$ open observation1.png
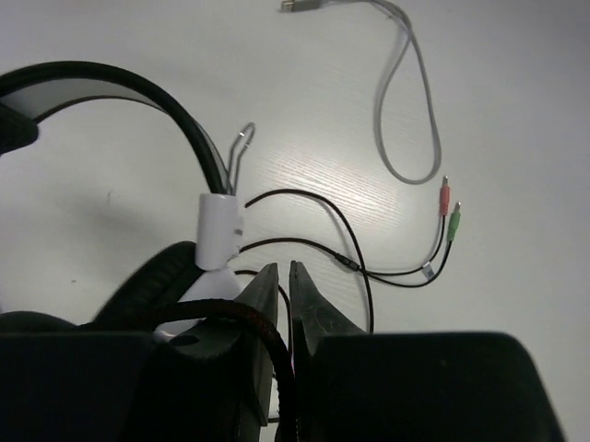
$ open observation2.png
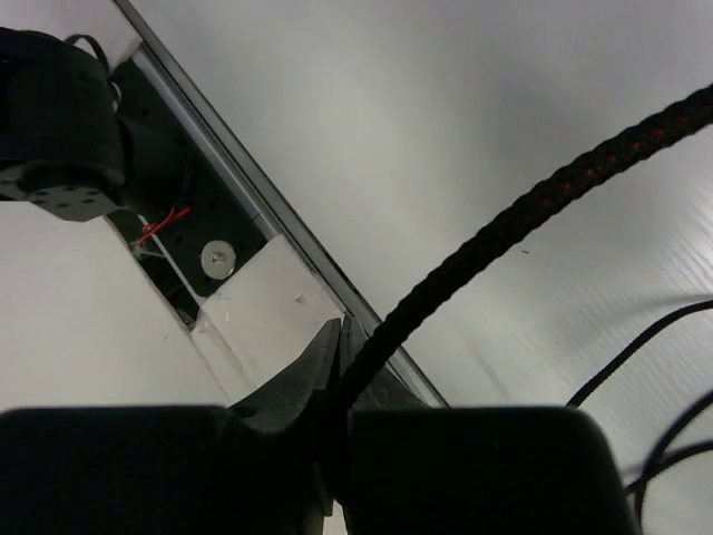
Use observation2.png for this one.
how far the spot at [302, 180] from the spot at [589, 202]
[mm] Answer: about 190 mm
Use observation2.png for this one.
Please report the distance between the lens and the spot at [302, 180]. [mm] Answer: about 321 mm
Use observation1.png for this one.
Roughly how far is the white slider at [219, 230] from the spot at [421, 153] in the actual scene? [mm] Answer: about 328 mm
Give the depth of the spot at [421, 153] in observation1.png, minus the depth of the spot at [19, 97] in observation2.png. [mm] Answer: 214 mm
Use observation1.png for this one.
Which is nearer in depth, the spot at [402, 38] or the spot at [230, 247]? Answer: the spot at [230, 247]
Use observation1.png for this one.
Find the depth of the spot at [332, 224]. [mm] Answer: about 399 mm
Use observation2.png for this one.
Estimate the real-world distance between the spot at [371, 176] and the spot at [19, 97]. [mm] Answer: about 198 mm
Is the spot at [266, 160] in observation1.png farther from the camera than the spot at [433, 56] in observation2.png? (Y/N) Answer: Y
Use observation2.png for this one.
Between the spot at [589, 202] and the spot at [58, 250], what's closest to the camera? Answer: the spot at [589, 202]
